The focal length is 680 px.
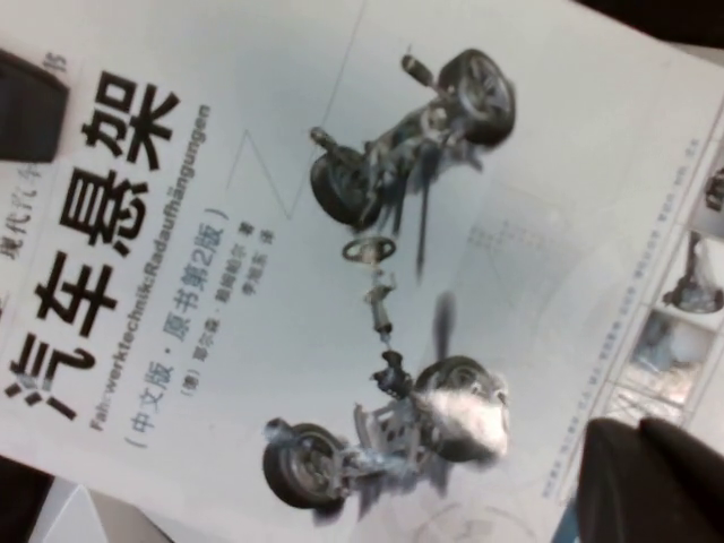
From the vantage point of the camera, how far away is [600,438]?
4.32 inches

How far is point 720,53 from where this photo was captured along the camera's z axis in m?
0.266

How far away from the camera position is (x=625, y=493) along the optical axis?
3.58 inches

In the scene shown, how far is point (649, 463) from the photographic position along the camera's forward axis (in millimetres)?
97
